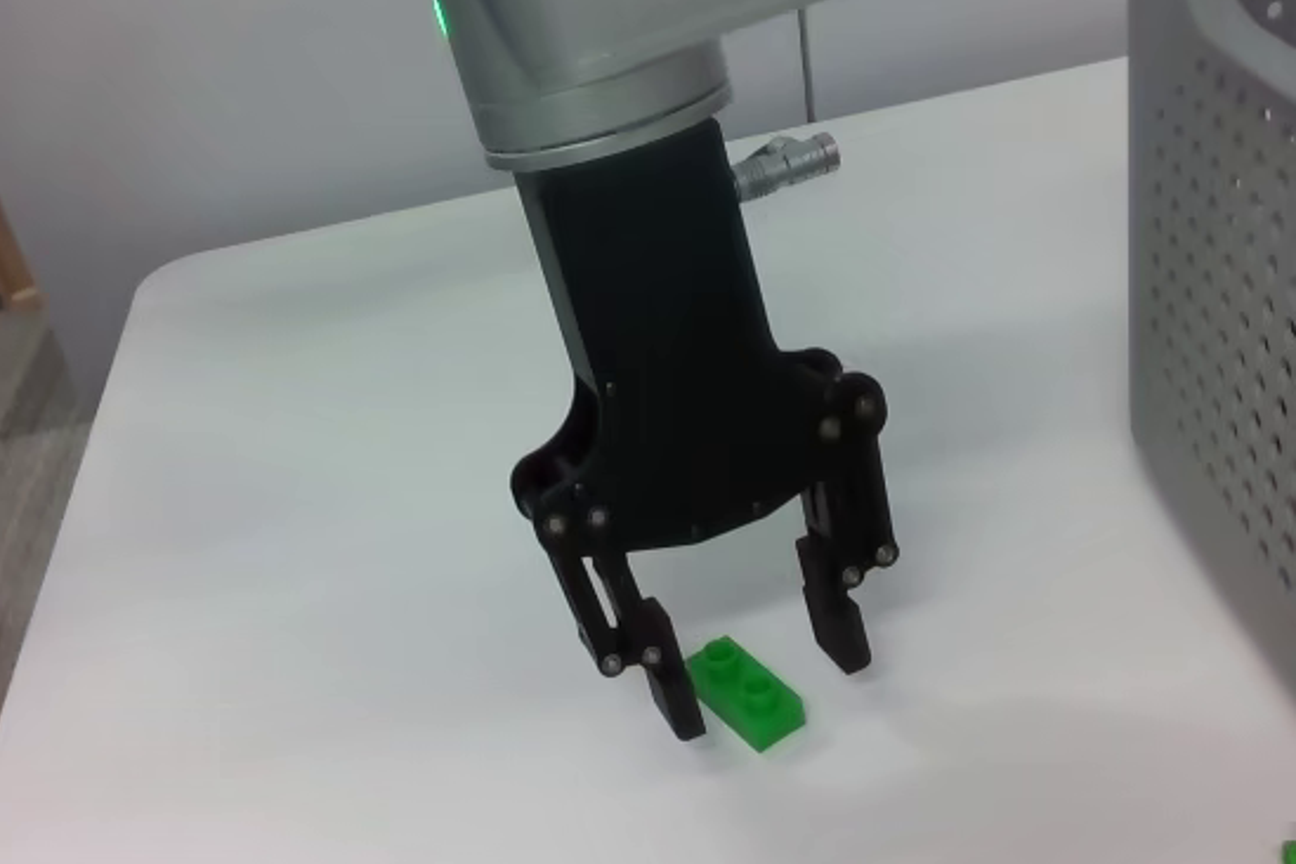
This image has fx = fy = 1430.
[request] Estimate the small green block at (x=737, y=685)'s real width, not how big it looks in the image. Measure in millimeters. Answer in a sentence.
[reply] Side to side, the width of the small green block at (x=737, y=685) is about 17 mm.
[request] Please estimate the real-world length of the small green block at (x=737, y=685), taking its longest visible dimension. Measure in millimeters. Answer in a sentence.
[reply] The longest measurement of the small green block at (x=737, y=685) is around 34 mm.
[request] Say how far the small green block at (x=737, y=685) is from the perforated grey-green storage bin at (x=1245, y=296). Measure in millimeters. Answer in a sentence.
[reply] A straight line from the small green block at (x=737, y=685) to the perforated grey-green storage bin at (x=1245, y=296) would be 153 mm long.
